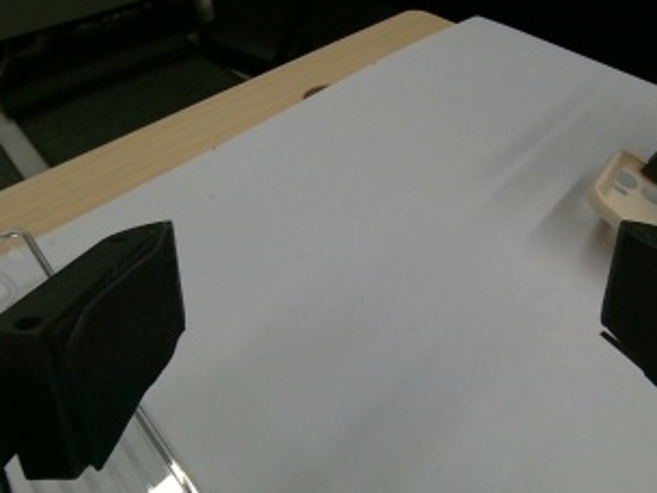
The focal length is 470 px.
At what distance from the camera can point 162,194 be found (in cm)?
37.1

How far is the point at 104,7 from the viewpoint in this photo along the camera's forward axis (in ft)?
4.741

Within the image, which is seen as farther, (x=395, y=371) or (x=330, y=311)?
(x=330, y=311)

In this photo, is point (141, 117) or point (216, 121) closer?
point (216, 121)

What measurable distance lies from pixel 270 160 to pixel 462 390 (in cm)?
23.9

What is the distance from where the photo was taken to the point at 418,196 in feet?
1.190

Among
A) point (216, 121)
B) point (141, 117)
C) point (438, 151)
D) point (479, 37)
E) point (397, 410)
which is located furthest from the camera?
point (141, 117)

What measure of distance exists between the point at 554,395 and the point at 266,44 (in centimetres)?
90.7

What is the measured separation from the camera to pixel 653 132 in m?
0.412

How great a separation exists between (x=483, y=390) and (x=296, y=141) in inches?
10.15

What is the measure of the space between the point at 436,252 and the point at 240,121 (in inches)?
9.84

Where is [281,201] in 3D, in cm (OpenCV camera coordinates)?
(-3.6, -3.5, 36.3)

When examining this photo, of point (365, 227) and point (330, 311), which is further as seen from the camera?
point (365, 227)

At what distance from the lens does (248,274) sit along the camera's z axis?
31.9cm

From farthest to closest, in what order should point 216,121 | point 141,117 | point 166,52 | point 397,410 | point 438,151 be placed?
point 166,52, point 141,117, point 216,121, point 438,151, point 397,410

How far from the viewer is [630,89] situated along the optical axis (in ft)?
1.516

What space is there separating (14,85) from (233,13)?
1.004m

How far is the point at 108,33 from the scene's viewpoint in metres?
1.850

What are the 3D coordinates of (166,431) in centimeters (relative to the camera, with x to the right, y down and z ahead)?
(-8.5, 9.8, 25.3)

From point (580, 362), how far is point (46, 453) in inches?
11.07

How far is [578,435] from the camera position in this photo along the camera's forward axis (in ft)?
0.795

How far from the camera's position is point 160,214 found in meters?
0.357

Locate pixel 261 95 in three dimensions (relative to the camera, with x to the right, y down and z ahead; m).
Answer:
(-0.069, -0.159, 0.494)
